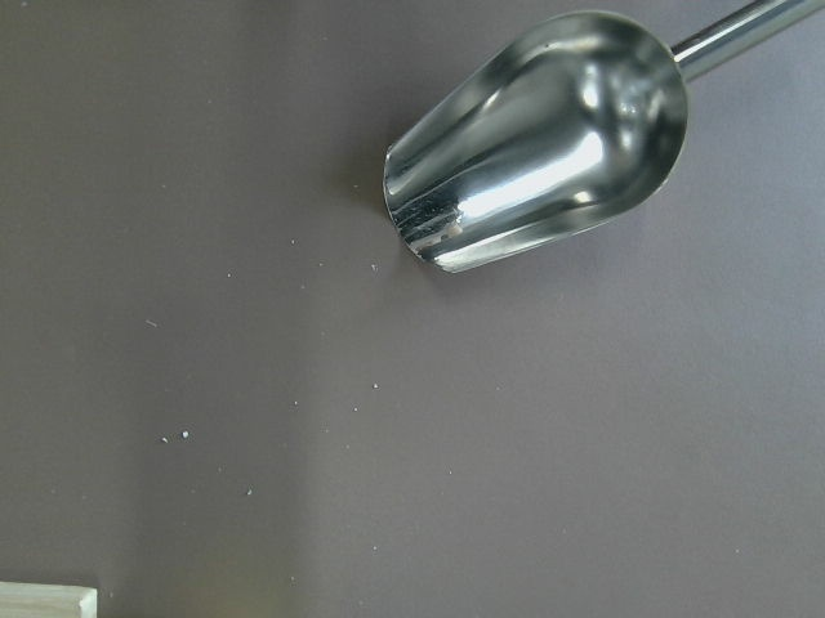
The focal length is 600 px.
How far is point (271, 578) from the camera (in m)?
0.320
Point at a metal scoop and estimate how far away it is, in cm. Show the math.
Pixel: (562, 134)
Edge pixels: (539, 25), (663, 182)
Size in the image = √((663 − 539)² + (182 − 25)²) = 200 px
Physical size ≈ 9.5 cm
Depth = focal length × physical size ÷ size in the image = 600 × 9.5 ÷ 200 = 28.5 cm
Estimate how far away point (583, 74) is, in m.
0.287
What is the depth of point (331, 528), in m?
0.321
